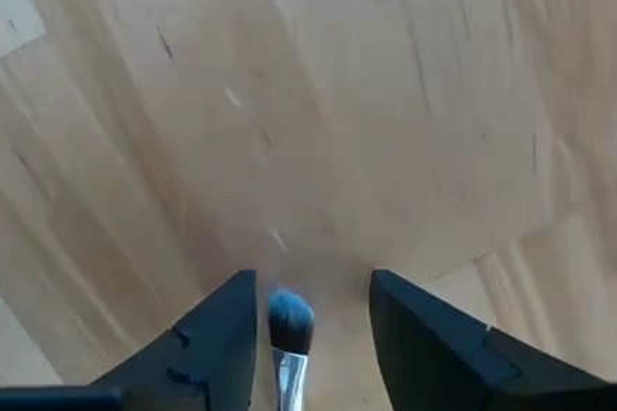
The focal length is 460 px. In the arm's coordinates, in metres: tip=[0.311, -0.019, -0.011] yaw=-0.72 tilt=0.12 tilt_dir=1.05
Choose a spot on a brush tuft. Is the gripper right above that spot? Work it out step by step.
Brush tuft: pixel (289, 307)
Spot straight below the gripper: (322, 281)
Gap right in the image ≈ -0.008 m
Gap up in the image ≈ -0.007 m
Image right, in the arm's axes = (cos(yaw), sin(yaw)) = (cos(-0.72), sin(-0.72)) = (0.752, -0.659)
Image up, in the arm's axes = (-sin(yaw), cos(yaw)) = (0.659, 0.752)
Move = gap right * image right + gap up * image up = -0.008 * (0.752, -0.659) + (-0.007) * (0.659, 0.752) = (-0.011, 0.000) m
Target = tip + move = (0.311, -0.019) + (-0.011, 0.000) = (0.300, -0.019) m
Length of the move = sqrt((-0.011)^2 + 0.000^2) = 0.011 m
Lined up (within 0.02 m)? 0.011 < 0.02, so yes
